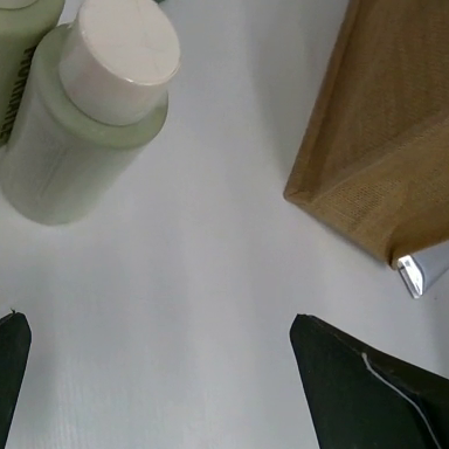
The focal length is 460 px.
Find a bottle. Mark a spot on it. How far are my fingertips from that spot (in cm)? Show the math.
Where the fingertips would meet: pixel (163, 330), depth ≈ 14.9 cm
Bottle: pixel (92, 109), depth ≈ 20.0 cm
Ahead = object depth − fingertip depth = 20.0 − 14.9 = 5.1 cm
Right of the fingertips ≈ -3.2 cm
Down from the fingertips ≈ -9.0 cm
Straight-line distance = √(ahead² + right² + down²) = √(5.1² + (-3.2)² + (-9.0)²) = 10.8 cm
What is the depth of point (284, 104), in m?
0.447
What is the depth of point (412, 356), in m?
0.452
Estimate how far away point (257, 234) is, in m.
0.395
